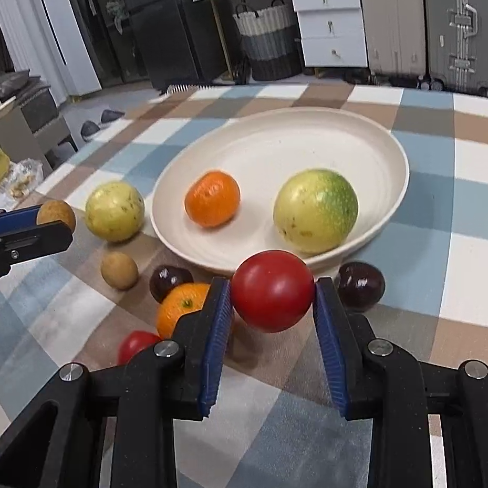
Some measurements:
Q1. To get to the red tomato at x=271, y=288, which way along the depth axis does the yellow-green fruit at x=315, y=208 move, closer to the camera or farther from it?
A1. Closer.

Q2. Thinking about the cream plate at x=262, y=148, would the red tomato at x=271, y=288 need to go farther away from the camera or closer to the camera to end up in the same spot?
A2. Farther.

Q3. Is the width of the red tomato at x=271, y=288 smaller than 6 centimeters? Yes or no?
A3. Yes.

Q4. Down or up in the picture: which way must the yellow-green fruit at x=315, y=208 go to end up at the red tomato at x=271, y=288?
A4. Down.

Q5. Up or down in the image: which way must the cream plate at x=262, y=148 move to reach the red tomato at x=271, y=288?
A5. Down.

